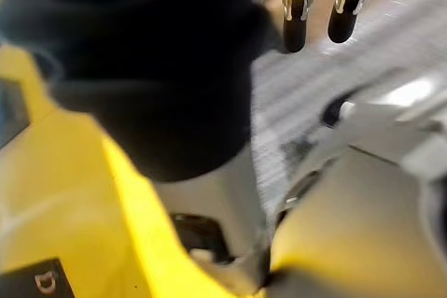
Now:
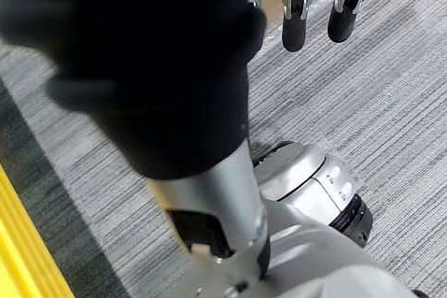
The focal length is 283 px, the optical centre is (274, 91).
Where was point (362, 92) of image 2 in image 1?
out of view
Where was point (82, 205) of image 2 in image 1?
hidden
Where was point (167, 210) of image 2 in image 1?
on the gripper
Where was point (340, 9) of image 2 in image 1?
on the gripper
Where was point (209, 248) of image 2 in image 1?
on the gripper
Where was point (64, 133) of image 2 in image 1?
hidden
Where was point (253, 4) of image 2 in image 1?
on the gripper
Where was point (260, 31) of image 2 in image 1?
on the gripper
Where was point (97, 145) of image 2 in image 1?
hidden
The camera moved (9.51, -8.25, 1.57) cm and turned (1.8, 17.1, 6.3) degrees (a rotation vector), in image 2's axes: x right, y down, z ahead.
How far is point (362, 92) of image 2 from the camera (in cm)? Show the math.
In image 1: out of view, so can't triangulate
Depth by eye ~ 55.7 cm
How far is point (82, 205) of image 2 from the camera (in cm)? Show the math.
In image 1: hidden, so can't triangulate
Depth by eye ~ 50.6 cm
